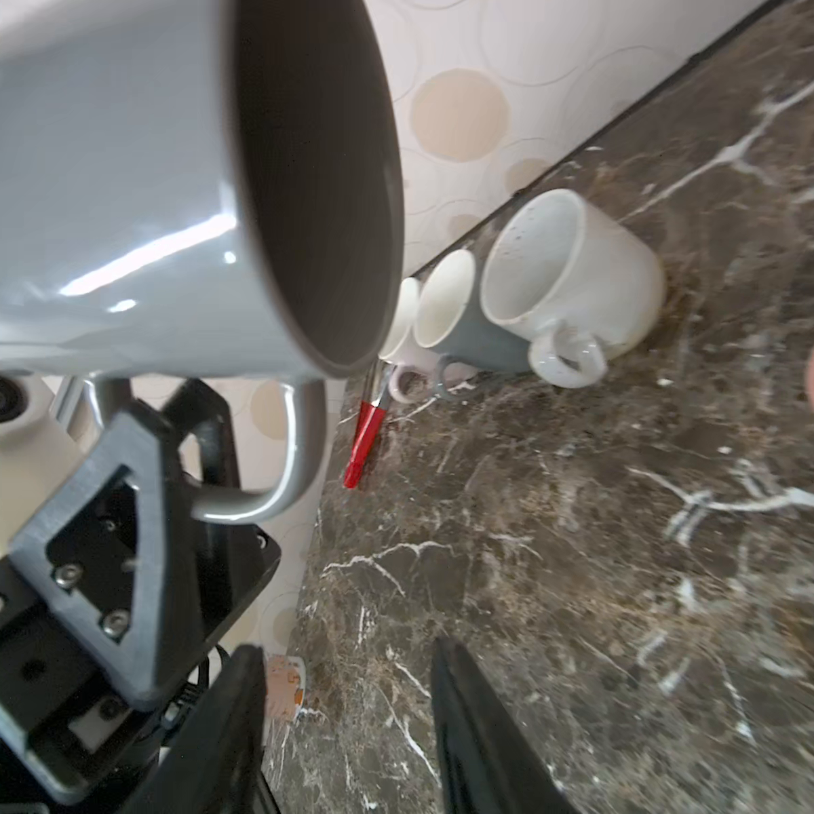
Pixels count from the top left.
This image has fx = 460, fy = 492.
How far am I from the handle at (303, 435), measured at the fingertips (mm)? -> Roughly 46mm.
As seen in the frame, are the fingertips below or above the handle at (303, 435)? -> Below.
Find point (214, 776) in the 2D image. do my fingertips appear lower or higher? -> Higher.
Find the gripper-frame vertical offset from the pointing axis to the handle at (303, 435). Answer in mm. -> 33mm up.
